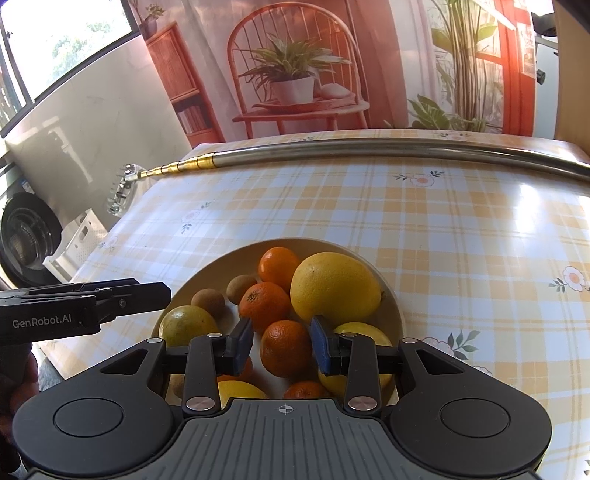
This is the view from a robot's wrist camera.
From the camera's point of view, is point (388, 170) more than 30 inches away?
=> no
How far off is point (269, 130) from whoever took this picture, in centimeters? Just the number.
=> 87.5
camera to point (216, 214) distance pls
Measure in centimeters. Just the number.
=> 37.3
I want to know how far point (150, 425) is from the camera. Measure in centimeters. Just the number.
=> 4.6
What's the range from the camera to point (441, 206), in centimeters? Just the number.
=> 26.5
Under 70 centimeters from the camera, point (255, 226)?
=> yes
